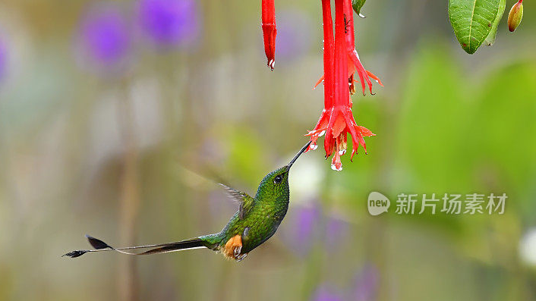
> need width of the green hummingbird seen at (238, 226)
A grasp on the green hummingbird seen at (238, 226) requires a jaw opening of about 3.3cm.
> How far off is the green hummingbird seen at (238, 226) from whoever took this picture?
From the viewpoint of this photo, the green hummingbird seen at (238, 226) is 48.9cm away.
